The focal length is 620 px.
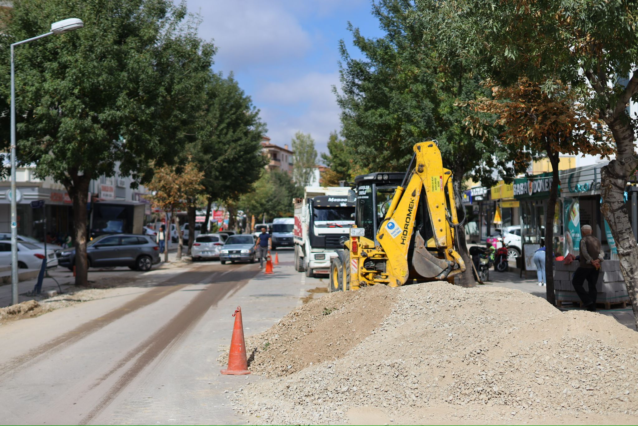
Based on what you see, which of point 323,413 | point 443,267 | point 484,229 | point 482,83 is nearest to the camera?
point 323,413

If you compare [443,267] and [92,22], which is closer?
[443,267]

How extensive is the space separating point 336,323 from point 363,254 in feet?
12.9

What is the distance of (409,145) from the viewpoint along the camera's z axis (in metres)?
18.5

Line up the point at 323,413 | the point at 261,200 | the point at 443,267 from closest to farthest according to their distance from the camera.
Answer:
the point at 323,413 → the point at 443,267 → the point at 261,200

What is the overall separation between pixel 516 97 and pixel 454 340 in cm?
637

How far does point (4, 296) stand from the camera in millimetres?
17938

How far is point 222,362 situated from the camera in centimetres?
901

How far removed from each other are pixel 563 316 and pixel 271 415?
3.72 meters

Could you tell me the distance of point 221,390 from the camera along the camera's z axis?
7.53m

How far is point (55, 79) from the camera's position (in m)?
17.8

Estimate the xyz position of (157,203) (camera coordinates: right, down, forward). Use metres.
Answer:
(-8.90, -0.51, 34.44)

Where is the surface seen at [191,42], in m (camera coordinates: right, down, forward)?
(-4.41, -5.89, 21.61)

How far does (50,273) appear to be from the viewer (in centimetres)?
2833

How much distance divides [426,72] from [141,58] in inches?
338

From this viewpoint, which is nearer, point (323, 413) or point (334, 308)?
point (323, 413)

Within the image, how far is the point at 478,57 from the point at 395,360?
650cm

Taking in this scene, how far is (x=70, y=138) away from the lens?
17.8m

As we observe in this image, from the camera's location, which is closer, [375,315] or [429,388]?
[429,388]

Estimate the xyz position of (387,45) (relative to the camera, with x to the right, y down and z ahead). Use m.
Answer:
(2.16, -5.25, 19.59)

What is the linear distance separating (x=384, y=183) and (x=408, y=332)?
6100mm

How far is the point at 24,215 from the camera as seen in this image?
41.3 metres

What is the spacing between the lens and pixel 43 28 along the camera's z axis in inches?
709
